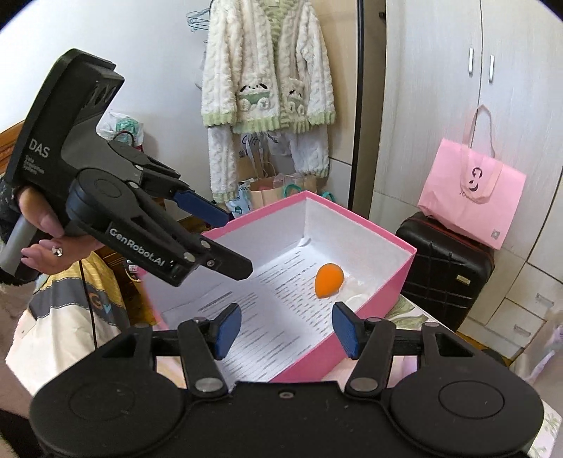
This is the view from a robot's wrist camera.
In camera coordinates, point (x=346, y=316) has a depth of 10.8 centimetres.
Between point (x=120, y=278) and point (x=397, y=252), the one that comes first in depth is point (x=397, y=252).
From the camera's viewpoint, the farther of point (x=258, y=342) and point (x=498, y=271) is point (x=498, y=271).
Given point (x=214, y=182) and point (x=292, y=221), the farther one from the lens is point (x=214, y=182).
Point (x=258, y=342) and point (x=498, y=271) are 91.8 centimetres apart.
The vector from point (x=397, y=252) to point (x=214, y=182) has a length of 89.9 centimetres.
